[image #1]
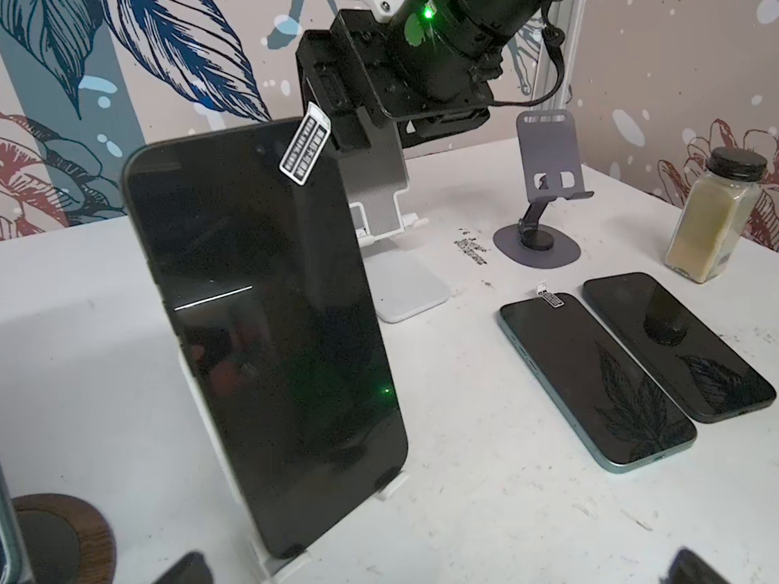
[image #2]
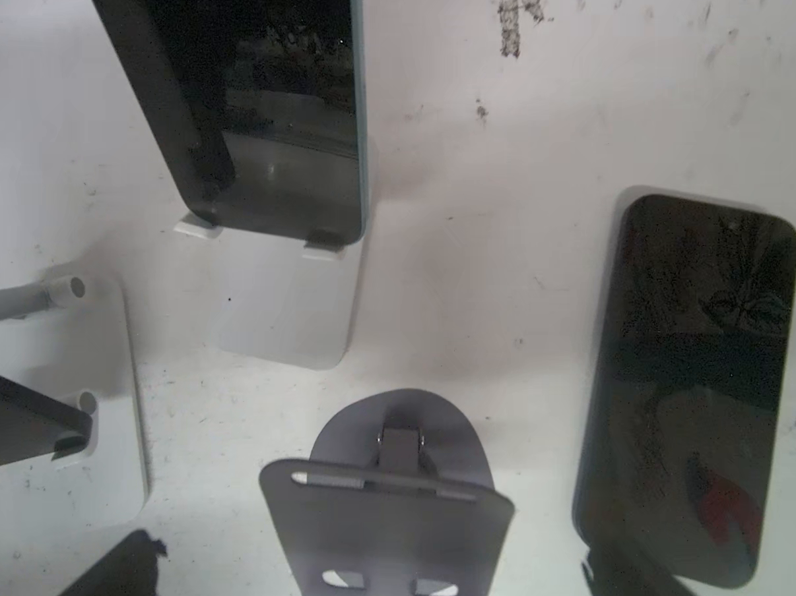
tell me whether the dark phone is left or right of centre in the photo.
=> Right.
